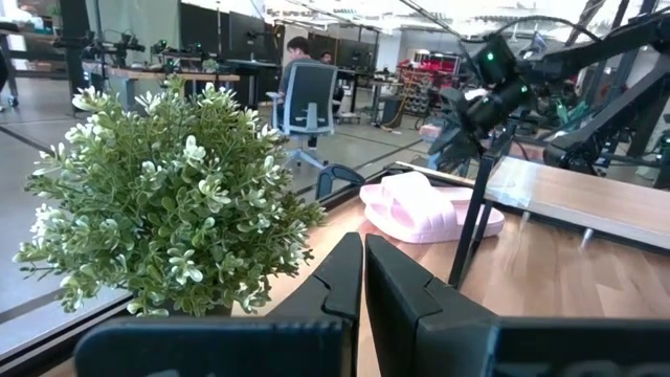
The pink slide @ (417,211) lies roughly 449 mm from the fingertips.
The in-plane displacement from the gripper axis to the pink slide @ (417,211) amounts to 116 mm to the right and 159 mm down.
